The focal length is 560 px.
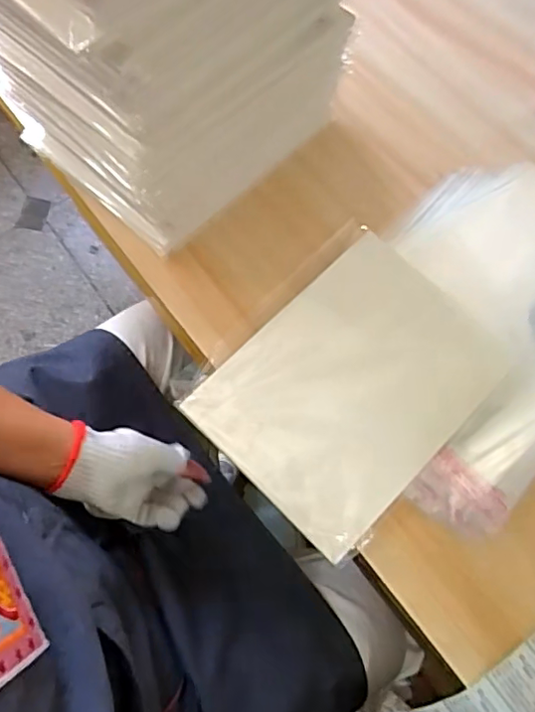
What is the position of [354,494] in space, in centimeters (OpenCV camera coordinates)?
(7.2, 11.7, 48.5)

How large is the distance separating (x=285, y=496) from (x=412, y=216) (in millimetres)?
314

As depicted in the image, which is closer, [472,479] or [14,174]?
[472,479]

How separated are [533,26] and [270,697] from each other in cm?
77.9

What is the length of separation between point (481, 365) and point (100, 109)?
39.3 centimetres

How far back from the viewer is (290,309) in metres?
0.541

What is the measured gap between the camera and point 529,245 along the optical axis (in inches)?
23.10

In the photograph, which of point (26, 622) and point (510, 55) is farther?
point (510, 55)

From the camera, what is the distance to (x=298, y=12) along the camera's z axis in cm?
45.3

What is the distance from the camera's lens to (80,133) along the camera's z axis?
0.455m

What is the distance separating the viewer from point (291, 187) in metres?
0.597

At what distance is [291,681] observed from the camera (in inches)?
18.84

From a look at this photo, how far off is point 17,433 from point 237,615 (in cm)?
25.3

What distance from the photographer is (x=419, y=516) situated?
48.3 centimetres

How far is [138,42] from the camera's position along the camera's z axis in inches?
13.19

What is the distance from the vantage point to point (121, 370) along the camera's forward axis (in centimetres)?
60.6

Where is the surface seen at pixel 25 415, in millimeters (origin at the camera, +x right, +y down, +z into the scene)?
(-191, 47, 430)

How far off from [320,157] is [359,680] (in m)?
0.514

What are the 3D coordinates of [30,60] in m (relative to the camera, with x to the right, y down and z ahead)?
(-0.185, -0.230, 0.423)

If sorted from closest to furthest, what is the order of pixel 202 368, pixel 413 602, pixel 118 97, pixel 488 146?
pixel 118 97, pixel 413 602, pixel 202 368, pixel 488 146

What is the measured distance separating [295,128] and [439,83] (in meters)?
0.198

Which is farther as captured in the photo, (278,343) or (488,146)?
(488,146)

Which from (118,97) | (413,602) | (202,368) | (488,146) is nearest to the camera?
(118,97)
